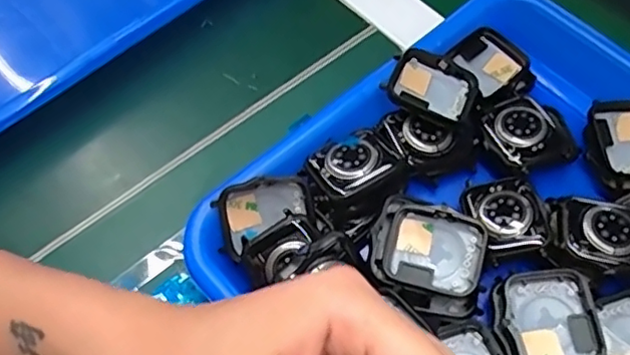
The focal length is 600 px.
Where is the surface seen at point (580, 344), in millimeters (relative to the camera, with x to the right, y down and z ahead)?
(113, 71, 256)

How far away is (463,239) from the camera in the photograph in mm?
267

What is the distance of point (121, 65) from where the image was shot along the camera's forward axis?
383mm

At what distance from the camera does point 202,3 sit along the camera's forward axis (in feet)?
1.307

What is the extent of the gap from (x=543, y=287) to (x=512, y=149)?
6.7 centimetres

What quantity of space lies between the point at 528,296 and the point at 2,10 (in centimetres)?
61.6

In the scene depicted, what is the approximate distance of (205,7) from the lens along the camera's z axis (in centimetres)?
40.1

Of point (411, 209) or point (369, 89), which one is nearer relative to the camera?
point (411, 209)

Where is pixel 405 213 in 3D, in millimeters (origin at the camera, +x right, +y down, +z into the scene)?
(41, 16, 273)

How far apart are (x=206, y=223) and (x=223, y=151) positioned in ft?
0.286

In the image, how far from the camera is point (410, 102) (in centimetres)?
30.1

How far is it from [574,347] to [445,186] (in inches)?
3.68

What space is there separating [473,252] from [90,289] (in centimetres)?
15.8

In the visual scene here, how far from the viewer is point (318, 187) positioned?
11.00 inches

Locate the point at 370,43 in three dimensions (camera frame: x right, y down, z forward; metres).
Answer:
(0.036, -0.086, 0.389)

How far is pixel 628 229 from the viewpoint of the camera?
27.1cm

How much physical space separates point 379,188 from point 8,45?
23.22 inches

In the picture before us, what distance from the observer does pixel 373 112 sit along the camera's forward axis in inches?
11.95

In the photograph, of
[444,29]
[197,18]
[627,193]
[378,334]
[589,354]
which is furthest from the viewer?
[197,18]

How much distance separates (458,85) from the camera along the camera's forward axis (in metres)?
0.312

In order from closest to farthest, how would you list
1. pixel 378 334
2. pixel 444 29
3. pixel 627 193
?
pixel 378 334
pixel 627 193
pixel 444 29

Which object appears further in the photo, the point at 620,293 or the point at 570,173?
the point at 570,173

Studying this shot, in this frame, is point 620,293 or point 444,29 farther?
point 444,29
